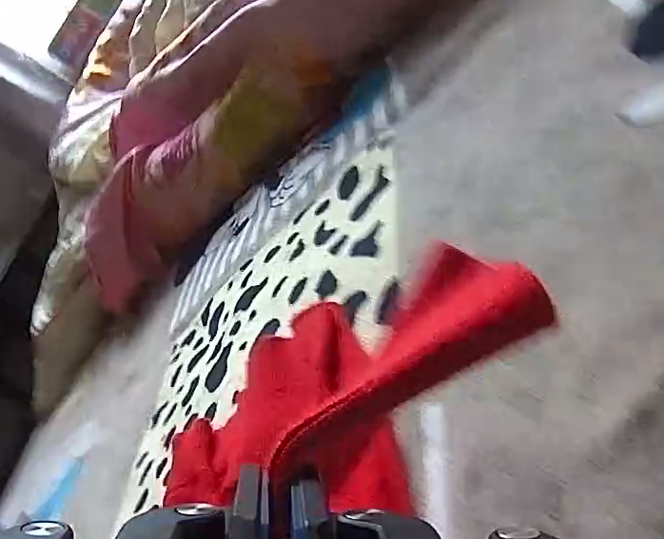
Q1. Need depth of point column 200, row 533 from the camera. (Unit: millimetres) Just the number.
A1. 95

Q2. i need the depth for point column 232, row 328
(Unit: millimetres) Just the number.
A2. 537

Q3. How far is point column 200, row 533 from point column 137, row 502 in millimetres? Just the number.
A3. 427

